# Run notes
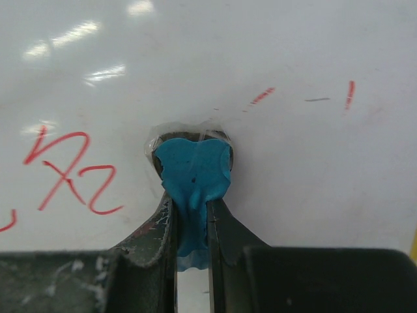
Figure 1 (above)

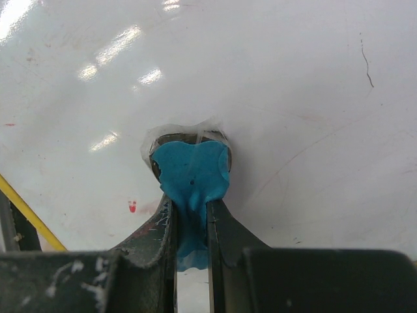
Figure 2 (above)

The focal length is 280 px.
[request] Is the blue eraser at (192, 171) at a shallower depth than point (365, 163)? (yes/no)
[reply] Yes.
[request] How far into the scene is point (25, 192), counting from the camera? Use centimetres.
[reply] 15.7 centimetres.
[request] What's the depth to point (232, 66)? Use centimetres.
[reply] 12.5 centimetres.
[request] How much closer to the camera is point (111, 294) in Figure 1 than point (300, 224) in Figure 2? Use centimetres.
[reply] 12.3 centimetres.
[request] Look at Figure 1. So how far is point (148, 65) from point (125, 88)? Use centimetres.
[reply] 1.5 centimetres.
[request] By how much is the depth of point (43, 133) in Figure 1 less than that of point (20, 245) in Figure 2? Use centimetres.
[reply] 19.6 centimetres.
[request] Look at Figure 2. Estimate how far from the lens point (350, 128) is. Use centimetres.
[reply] 13.4 centimetres.
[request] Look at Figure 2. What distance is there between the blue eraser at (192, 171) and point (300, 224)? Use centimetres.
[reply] 8.0 centimetres.
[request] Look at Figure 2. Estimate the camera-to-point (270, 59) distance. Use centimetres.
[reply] 12.2 centimetres.
